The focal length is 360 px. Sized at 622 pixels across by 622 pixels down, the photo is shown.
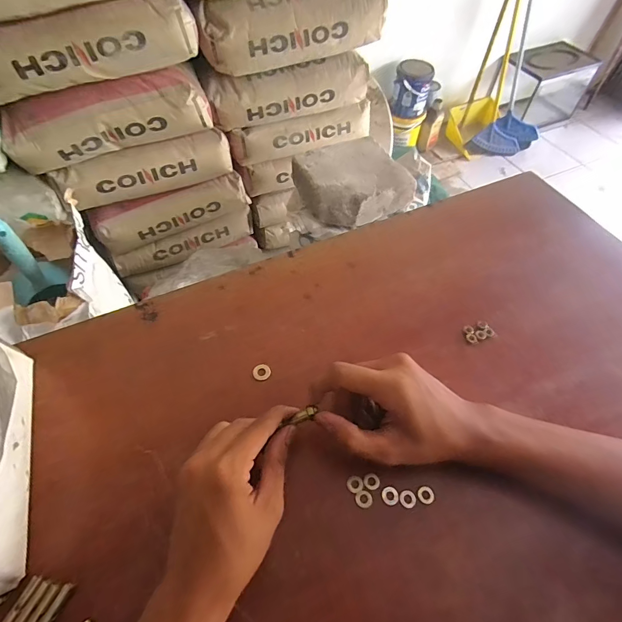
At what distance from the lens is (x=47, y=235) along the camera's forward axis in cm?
59.3

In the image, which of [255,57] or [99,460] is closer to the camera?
[99,460]

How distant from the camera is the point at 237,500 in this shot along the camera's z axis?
241 millimetres

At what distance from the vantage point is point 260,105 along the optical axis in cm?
87.2

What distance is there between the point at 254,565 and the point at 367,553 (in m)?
0.088

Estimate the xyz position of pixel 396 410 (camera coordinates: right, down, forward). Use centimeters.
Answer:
(6.3, 7.3, 26.8)

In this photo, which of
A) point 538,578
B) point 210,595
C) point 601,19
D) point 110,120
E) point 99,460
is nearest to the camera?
point 210,595

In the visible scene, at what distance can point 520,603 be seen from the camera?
0.263 metres

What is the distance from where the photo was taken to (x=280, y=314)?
0.400 meters

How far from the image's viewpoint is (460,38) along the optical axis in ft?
5.517

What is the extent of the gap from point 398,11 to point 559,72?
0.857 metres

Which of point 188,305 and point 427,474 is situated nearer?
point 427,474

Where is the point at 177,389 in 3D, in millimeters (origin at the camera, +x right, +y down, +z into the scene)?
(-130, 77, 356)

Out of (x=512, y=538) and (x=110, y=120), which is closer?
(x=512, y=538)

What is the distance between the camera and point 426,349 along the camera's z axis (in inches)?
14.74

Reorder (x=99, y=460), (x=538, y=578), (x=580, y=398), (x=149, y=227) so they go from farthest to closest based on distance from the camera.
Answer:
(x=149, y=227) > (x=580, y=398) > (x=99, y=460) > (x=538, y=578)

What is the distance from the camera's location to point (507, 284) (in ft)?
1.420

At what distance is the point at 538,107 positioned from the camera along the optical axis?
1.999 meters

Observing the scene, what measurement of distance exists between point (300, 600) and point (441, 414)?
0.549 ft

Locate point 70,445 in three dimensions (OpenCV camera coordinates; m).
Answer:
(-0.212, 0.119, 0.321)

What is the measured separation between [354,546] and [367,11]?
0.989 meters

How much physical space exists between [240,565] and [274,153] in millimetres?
947

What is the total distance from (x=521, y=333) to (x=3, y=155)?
94.0cm
